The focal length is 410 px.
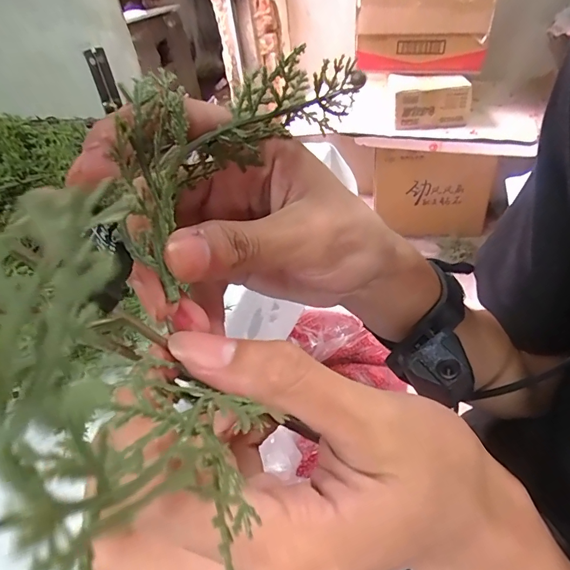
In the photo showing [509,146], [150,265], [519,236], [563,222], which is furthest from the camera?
[509,146]

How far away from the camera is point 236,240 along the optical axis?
0.460ft

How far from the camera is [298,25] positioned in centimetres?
155.9

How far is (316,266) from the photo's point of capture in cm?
15.8

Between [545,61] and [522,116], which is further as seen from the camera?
[545,61]

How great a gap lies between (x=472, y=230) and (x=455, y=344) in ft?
5.194

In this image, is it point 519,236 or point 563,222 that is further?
point 519,236

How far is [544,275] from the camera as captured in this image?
0.273 meters

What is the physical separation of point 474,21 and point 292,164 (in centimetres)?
137.0

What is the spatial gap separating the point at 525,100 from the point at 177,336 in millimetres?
1589

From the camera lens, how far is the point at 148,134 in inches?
4.84

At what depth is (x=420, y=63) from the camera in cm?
125.5

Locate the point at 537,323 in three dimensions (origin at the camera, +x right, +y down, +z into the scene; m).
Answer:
(0.178, 0.027, 0.287)

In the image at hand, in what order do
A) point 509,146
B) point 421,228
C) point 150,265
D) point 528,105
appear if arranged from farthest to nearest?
point 421,228 → point 528,105 → point 509,146 → point 150,265

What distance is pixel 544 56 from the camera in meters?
1.388

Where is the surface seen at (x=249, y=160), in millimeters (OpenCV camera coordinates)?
(-14, -47, 155)

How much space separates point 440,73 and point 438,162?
12.38 inches

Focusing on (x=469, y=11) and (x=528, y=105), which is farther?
(x=528, y=105)

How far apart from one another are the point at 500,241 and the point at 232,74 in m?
1.785

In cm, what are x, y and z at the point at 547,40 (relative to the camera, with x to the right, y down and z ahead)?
(87.9, -81.9, 136.1)

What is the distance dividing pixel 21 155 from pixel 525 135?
4.272ft

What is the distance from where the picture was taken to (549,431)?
0.239 m

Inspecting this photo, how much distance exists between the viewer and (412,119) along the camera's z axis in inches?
48.50
